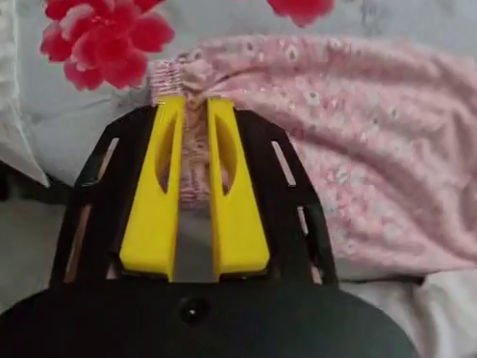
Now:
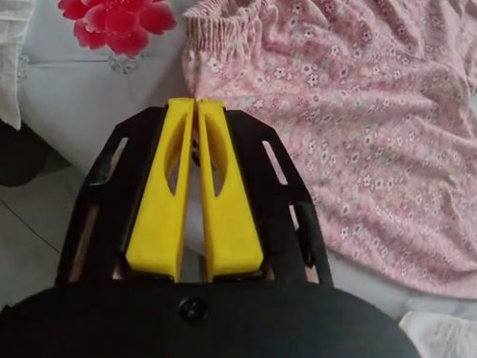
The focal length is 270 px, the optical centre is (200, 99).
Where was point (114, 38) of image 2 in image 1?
[111, 70]
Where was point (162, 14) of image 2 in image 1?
[155, 26]
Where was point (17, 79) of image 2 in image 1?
[27, 141]
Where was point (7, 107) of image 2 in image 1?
[28, 166]
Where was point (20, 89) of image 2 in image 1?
[33, 150]
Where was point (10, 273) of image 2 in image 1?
hidden
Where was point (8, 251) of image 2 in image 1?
hidden
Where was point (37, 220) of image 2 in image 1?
hidden
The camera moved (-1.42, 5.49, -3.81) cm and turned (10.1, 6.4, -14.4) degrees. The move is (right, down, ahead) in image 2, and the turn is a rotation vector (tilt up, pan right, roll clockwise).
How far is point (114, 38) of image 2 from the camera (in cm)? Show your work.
In image 1: (111, 70)
Lens distortion: small
With the camera's turn undone = (111, 70) rotated by (-10.1, -6.4, 14.4) degrees = (82, 91)
Shift in y = 91 - 38 = 53 px
Pixels from centre = 91 - 99 = -8 px
Depth = (focal length * move down - pixels from centre * move ahead) / shift = (270 * 5.49 - (-8) * (-3.81)) / 53 = (1482.3 - 30.48) / 53 = 1451.82 / 53 = 27.4 cm
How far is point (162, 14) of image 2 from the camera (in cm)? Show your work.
In image 1: (155, 26)
Lens distortion: small
With the camera's turn undone = (155, 26) rotated by (-10.1, -6.4, 14.4) degrees = (139, 61)
Shift in y = 61 - 14 = 47 px
Pixels from centre = 61 - 99 = -38 px
Depth = (focal length * move down - pixels from centre * move ahead) / shift = (270 * 5.49 - (-38) * (-3.81)) / 47 = (1482.3 - 144.78) / 47 = 1337.52 / 47 = 28.5 cm
